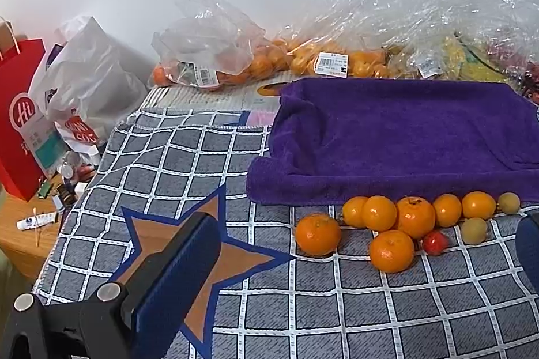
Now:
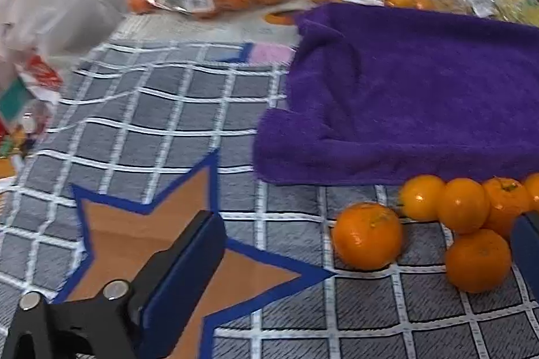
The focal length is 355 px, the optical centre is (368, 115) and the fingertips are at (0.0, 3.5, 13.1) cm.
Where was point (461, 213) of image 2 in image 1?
[375, 219]
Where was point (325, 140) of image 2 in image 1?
[291, 175]
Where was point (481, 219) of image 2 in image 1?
[390, 223]
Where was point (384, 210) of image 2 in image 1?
[328, 218]
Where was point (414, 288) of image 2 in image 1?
[348, 268]
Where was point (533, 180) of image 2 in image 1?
[442, 199]
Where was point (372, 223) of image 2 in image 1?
[317, 225]
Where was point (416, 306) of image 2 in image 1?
[348, 279]
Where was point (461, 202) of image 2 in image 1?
[375, 211]
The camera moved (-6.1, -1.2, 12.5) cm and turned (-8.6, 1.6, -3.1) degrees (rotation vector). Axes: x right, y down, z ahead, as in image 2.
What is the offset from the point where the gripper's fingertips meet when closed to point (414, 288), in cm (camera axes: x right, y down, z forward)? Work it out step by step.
In image 1: (348, 268)
Lens distortion: too large to triangulate
Estimated depth: about 19.4 cm
Right of the camera: about 2.7 cm
Down from the camera: about 10.4 cm
Offset = (right, down, depth) - fingertips = (2.7, 10.4, 19.4) - (0.0, 3.5, 13.1) = (2.7, 6.9, 6.3) cm
Would the fingertips close on that exact spot? no
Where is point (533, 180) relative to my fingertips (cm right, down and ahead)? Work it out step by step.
In image 1: (442, 199)
Lens distortion: too large to triangulate
Estimated depth: about 24.1 cm
Right of the camera: about 12.3 cm
Down from the camera: about 4.9 cm
Offset = (right, down, depth) - fingertips = (12.3, 4.9, 24.1) - (0.0, 3.5, 13.1) = (12.3, 1.4, 11.0) cm
Would the fingertips close on that exact spot? no
